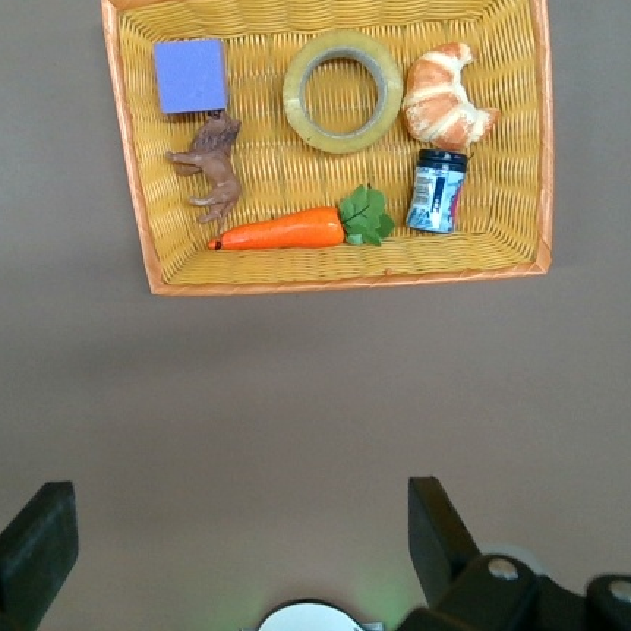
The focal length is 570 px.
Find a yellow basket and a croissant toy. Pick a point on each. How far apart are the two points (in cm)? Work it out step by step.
Yellow basket: pixel (485, 2), depth ≈ 52.3 cm
Croissant toy: pixel (439, 111), depth ≈ 52.6 cm
Difference across the image ≈ 11.0 cm
Depth difference = 52.6 - 52.3 = 0.3 cm
Distance = √(difference across the image² + depth difference²) = √(11.0² + 0.3²) = 11.0 cm
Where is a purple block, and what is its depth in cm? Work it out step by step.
Pixel: (188, 66)
Opposite edges: (188, 41), (194, 111)
Apparent span = √((194 - 188)² + (111 - 41)²) = 70 px
True span ≈ 6.1 cm
Distance from the camera = focal length × true span / apparent span = 570 × 6.1 / 70 = 49.7 cm
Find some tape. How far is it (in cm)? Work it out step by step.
Pixel: (338, 44)
Opposite edges: (296, 131), (388, 52)
Apparent span = √((388 - 296)² + (131 - 52)²) = 121 px
True span ≈ 11.1 cm
Distance from the camera = focal length × true span / apparent span = 570 × 11.1 / 121 = 52.3 cm
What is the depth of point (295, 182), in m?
0.597
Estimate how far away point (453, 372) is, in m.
0.628
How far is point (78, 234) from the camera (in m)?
0.622
